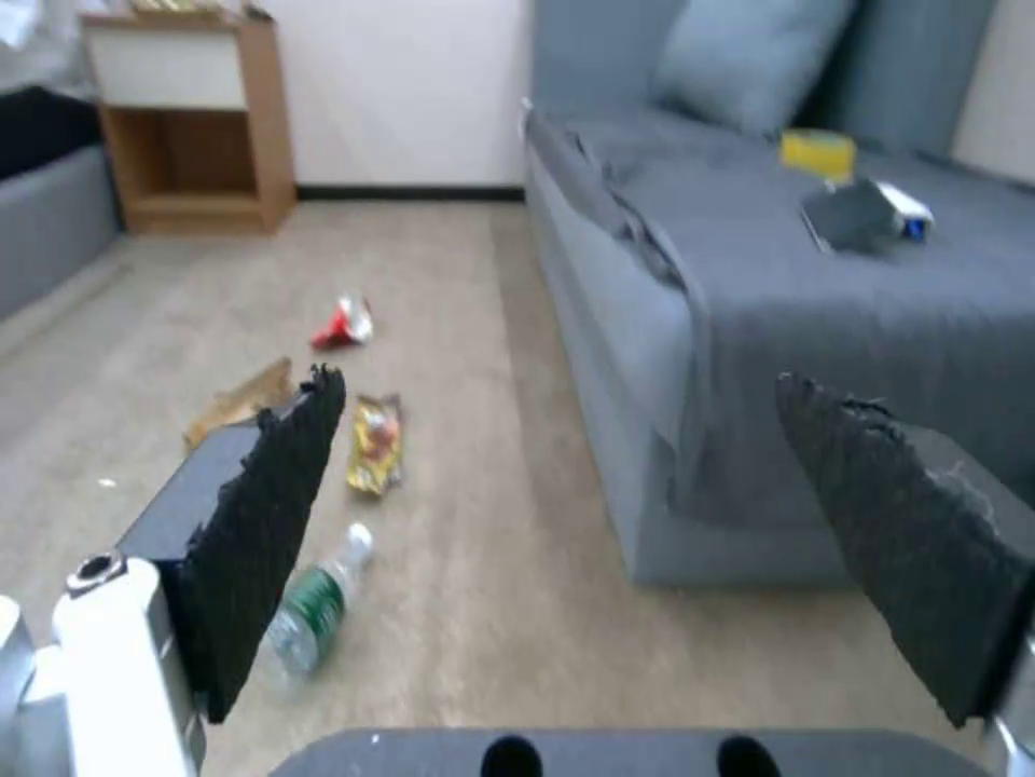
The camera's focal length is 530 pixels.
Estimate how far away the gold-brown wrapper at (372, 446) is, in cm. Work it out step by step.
True size ≈ 8.0 cm
Edges: (352, 444), (401, 449)
Size in the image = √((401 - 352)² + (449 - 444)²) = 49 px
Depth = focal length × true size / size in the image = 530 × 8.0 / 49 = 86.5 cm
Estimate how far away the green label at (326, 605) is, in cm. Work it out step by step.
True size ≈ 4.5 cm
Edges: (304, 620), (343, 596)
Size in the image = √((343 - 304)² + (620 - 596)²) = 46 px
Depth = focal length × true size / size in the image = 530 × 4.5 / 46 = 51.8 cm
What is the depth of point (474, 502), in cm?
77.7
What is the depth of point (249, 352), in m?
1.065
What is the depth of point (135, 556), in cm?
7.1
